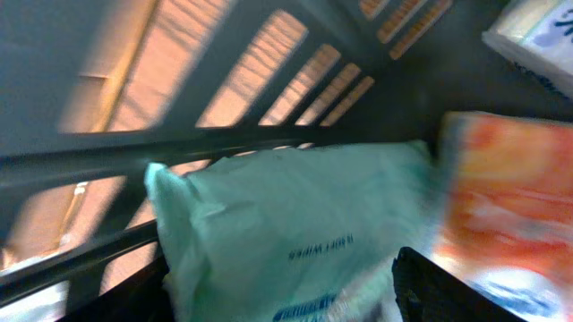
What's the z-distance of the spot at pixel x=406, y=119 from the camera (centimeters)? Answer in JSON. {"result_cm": 12.7}
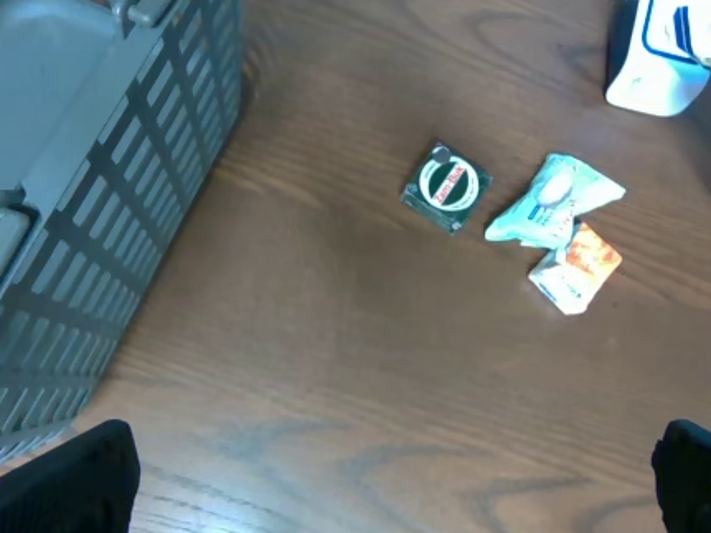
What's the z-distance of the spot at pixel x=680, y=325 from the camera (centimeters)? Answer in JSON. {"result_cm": 49.9}
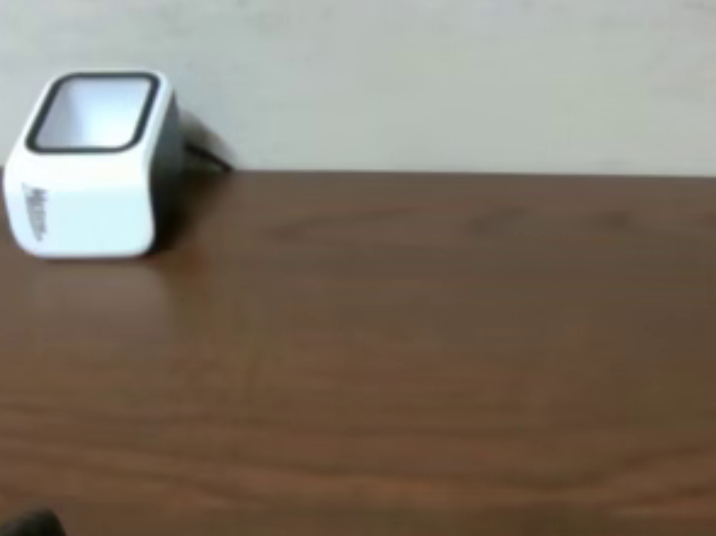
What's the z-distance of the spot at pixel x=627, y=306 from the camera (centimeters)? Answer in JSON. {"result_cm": 42.1}
